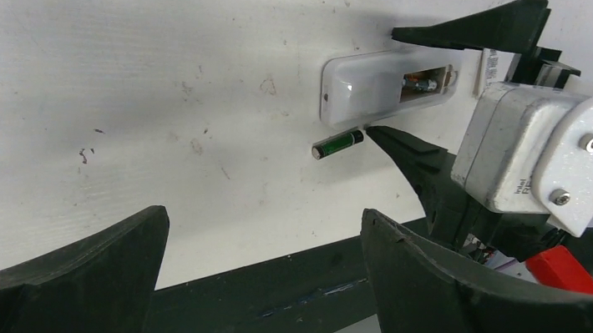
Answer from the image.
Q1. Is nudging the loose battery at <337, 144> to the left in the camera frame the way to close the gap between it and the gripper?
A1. Yes

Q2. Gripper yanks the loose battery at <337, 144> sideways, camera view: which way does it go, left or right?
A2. Left

